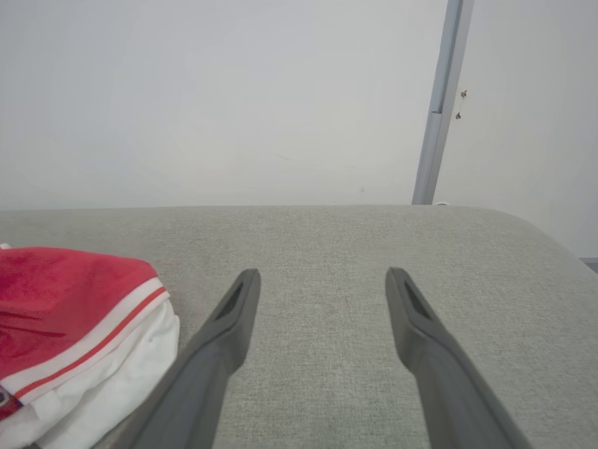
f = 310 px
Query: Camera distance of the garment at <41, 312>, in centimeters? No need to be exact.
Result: 16 centimeters.
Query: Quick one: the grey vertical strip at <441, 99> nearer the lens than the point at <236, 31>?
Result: No.
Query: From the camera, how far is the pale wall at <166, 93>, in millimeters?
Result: 506 millimeters.
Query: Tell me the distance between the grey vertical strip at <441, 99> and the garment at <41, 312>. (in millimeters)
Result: 635 millimeters.
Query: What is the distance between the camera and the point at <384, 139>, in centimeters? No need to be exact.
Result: 56 centimeters.
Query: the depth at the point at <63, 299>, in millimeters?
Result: 170 millimeters.
